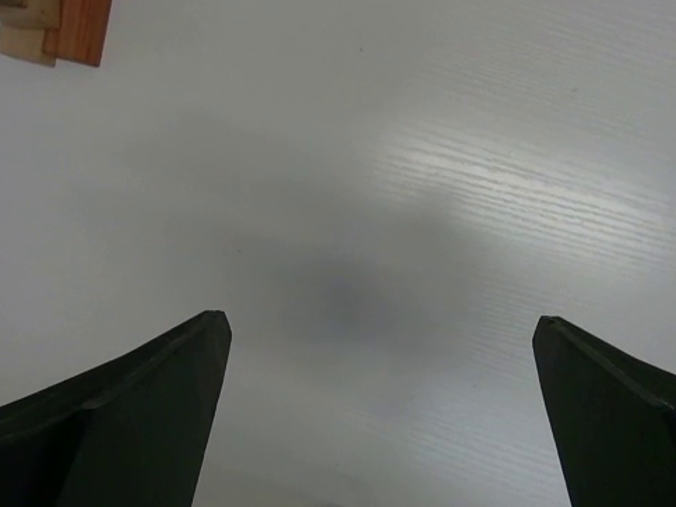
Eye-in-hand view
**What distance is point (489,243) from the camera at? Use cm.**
33.3 centimetres.

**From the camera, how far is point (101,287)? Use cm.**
38.0 centimetres.

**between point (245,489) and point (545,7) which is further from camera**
Point (245,489).

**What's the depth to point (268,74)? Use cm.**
34.6 centimetres.

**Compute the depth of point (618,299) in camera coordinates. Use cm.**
32.2 centimetres.

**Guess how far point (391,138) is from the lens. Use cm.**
33.7 centimetres.

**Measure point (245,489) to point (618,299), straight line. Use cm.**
27.4 centimetres.

